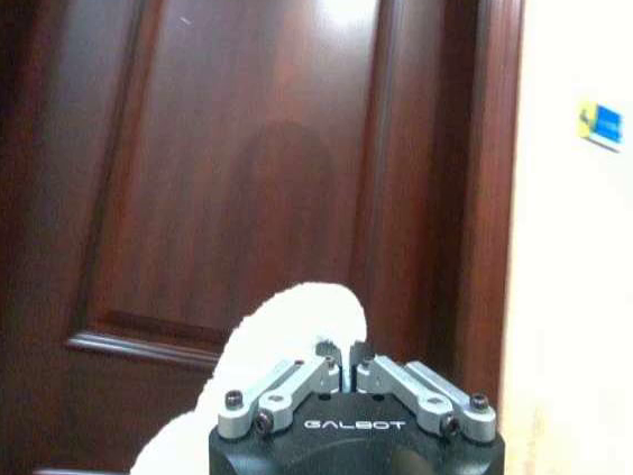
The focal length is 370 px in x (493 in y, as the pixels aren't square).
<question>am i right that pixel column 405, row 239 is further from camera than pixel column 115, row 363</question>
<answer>Yes.</answer>
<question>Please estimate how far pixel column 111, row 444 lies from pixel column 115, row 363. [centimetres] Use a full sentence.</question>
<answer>The distance from pixel column 111, row 444 to pixel column 115, row 363 is 8.8 cm.</answer>
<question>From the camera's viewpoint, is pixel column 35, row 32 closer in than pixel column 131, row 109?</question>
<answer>Yes.</answer>
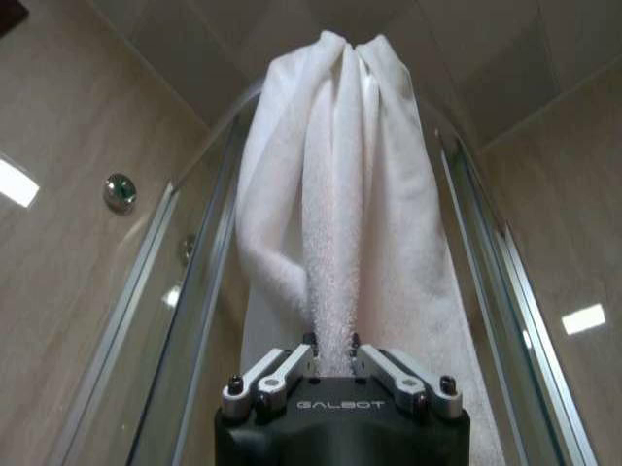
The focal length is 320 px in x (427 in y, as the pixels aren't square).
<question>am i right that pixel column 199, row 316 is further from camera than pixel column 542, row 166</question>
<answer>No.</answer>
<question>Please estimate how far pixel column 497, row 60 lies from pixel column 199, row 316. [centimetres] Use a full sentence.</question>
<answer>The distance from pixel column 497, row 60 to pixel column 199, row 316 is 122.9 cm.</answer>
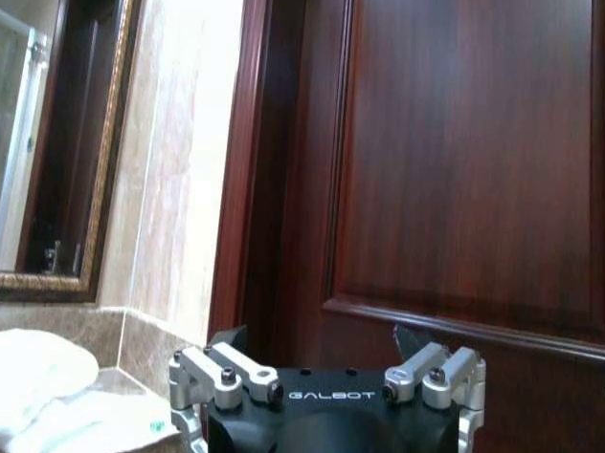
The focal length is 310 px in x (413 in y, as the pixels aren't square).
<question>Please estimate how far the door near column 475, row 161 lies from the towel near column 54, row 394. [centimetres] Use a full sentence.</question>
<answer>The distance from the door near column 475, row 161 to the towel near column 54, row 394 is 74.3 cm.</answer>
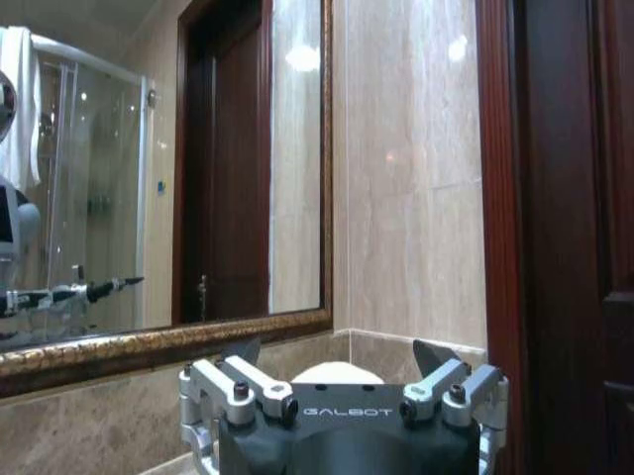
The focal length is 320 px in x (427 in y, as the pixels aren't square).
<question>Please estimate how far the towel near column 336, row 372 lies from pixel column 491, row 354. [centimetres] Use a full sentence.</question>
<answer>The distance from the towel near column 336, row 372 to pixel column 491, row 354 is 33.0 cm.</answer>
